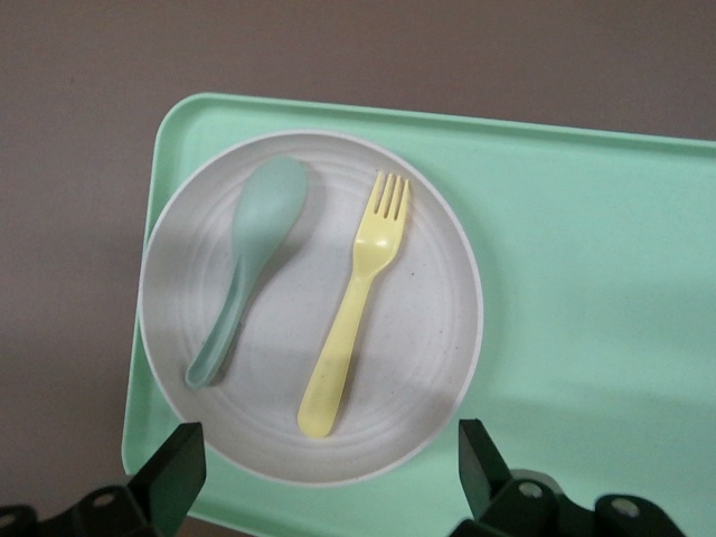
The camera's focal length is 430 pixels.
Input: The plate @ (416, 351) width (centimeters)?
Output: It measures about 19.5 centimeters.
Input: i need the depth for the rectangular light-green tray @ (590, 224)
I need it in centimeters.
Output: Approximately 23.1 centimeters.
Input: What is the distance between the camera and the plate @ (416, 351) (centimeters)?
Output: Around 24.7 centimeters.
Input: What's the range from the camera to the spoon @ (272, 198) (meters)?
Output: Looks like 0.234 meters.
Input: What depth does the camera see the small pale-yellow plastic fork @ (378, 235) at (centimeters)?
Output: The small pale-yellow plastic fork @ (378, 235) sits about 23.9 centimeters away.
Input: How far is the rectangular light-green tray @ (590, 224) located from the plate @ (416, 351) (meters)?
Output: Estimated: 0.117 meters.
